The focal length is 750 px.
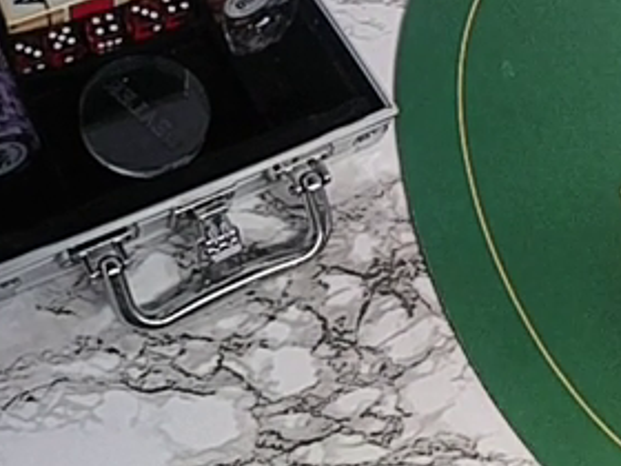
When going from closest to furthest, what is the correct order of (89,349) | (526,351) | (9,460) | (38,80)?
(9,460)
(89,349)
(38,80)
(526,351)

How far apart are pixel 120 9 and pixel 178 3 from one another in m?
0.029

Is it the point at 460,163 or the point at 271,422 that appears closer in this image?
the point at 271,422

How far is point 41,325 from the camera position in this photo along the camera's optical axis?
0.301 meters

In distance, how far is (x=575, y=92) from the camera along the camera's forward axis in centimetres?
41.7

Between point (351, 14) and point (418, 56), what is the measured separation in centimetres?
4.4

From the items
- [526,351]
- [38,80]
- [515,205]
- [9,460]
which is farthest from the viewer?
[515,205]

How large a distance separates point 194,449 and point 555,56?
300mm

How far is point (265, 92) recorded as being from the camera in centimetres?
34.7

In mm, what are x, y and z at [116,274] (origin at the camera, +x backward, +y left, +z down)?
(-293, 78, 17)

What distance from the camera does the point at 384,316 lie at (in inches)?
13.38

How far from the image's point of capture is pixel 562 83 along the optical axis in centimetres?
41.7

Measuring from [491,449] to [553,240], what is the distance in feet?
0.367

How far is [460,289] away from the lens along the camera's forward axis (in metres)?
0.352

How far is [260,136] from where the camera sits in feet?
1.054

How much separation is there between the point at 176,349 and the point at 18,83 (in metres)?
0.142

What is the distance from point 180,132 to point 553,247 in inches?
7.69

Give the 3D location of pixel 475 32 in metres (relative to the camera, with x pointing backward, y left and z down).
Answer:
(-0.416, -0.097, -0.113)

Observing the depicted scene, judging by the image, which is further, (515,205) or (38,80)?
(515,205)

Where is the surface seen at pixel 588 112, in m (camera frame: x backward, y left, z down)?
(-0.413, -0.163, -0.067)

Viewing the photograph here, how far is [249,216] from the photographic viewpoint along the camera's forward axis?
0.343 m

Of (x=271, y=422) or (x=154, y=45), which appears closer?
(x=271, y=422)

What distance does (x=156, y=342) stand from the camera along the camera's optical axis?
0.311m
